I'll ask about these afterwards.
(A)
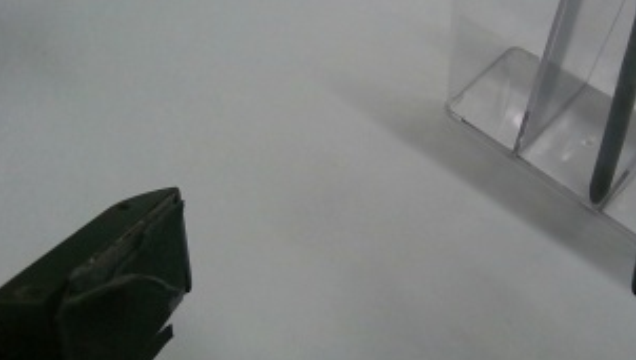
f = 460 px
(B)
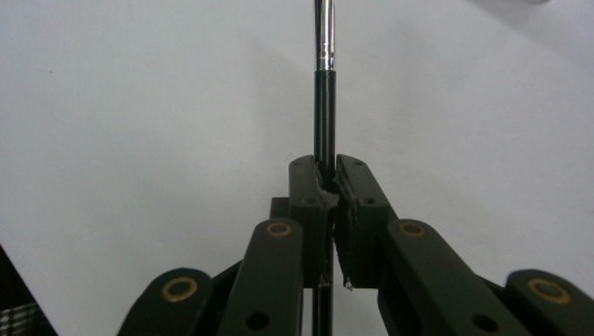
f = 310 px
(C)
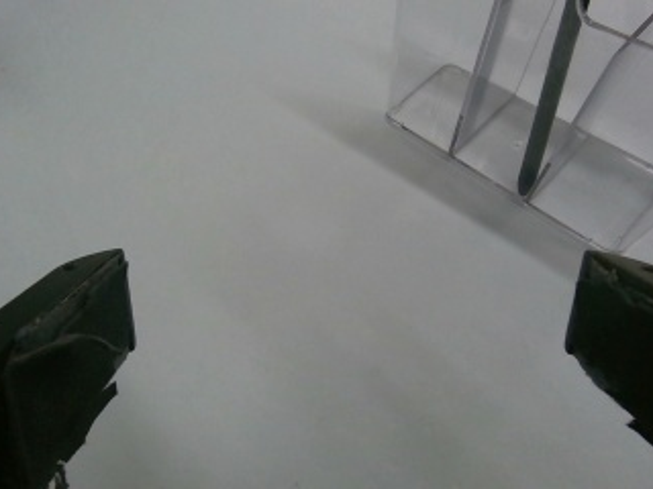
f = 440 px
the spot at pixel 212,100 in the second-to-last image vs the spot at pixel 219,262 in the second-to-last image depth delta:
2.3 cm
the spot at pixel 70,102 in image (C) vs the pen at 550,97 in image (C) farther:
the spot at pixel 70,102 in image (C)
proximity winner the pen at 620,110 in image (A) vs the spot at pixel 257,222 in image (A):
the pen at 620,110 in image (A)
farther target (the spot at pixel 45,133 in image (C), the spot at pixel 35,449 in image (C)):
the spot at pixel 45,133 in image (C)
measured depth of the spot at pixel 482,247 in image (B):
14.0 cm
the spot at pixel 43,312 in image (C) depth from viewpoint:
6.3 cm
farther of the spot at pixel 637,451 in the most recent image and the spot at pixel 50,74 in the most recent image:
the spot at pixel 50,74 in the most recent image
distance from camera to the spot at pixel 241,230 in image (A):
20.6 cm
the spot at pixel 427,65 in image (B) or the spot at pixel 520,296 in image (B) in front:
the spot at pixel 520,296 in image (B)
